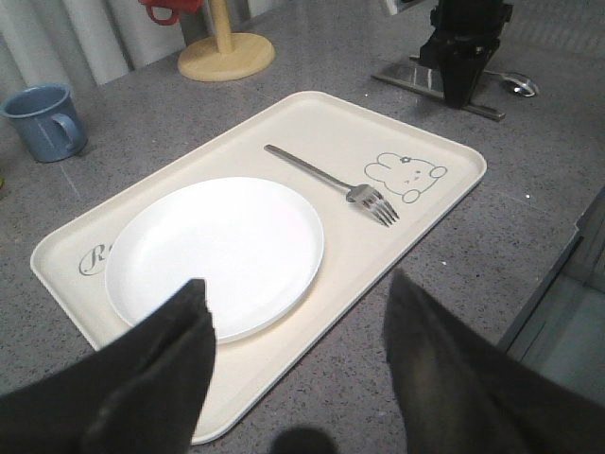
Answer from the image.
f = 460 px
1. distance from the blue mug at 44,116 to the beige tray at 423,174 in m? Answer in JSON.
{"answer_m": 0.416}
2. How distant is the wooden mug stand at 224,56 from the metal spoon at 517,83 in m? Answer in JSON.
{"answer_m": 0.425}
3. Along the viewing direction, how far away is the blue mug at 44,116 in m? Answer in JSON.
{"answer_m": 0.519}
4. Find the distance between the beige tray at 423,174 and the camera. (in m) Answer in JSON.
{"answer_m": 0.462}
